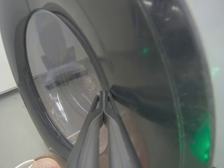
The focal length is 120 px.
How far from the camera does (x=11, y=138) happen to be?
1.859 feet

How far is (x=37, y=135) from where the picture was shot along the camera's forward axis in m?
0.606

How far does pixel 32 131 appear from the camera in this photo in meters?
0.629

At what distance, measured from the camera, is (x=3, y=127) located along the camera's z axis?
2.069 feet

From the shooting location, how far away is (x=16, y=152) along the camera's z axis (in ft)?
1.650

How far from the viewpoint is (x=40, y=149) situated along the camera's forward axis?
1.772ft

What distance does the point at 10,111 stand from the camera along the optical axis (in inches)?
30.08

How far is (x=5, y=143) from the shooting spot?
53.6cm

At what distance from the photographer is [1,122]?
2.157 ft
